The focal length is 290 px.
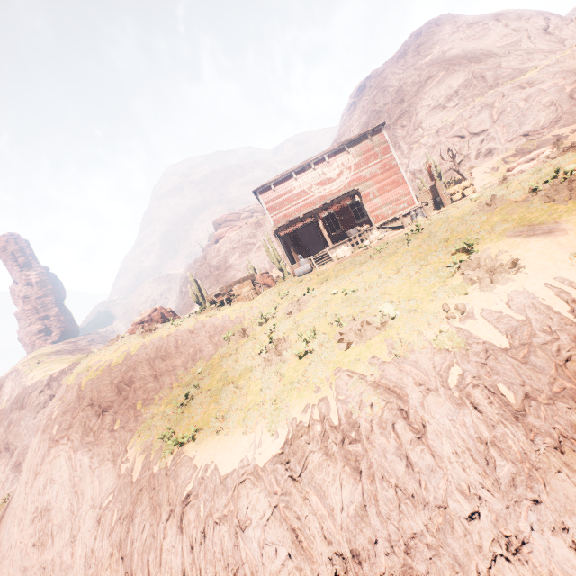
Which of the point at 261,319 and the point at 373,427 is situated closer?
the point at 373,427

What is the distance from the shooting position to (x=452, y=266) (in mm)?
8484

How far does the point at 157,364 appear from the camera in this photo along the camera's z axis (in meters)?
14.0

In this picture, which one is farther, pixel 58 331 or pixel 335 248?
pixel 58 331

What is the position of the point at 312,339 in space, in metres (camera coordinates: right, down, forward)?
(0.80, 1.67, 9.28)

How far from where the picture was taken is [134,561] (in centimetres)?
727

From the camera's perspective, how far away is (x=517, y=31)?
41.2 metres

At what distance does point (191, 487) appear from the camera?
7.02 m

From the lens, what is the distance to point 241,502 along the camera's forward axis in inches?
236

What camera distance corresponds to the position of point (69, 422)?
1141 cm

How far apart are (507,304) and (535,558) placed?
4271mm

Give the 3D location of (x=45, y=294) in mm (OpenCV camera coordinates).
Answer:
(-53953, 1501, 64062)

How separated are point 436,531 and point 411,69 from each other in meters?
63.4

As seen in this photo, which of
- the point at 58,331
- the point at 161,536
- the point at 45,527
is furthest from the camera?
the point at 58,331

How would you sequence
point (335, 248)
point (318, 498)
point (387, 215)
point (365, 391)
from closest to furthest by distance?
point (318, 498), point (365, 391), point (335, 248), point (387, 215)

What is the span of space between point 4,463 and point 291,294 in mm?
37651

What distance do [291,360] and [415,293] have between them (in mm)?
4160

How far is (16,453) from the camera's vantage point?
29969 mm

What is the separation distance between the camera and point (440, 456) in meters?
5.04

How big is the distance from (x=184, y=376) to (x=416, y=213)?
1791cm

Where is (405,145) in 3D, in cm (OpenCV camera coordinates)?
(1741, -2114, 4269)

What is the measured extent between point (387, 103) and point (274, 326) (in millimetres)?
51620

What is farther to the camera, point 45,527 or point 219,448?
point 45,527
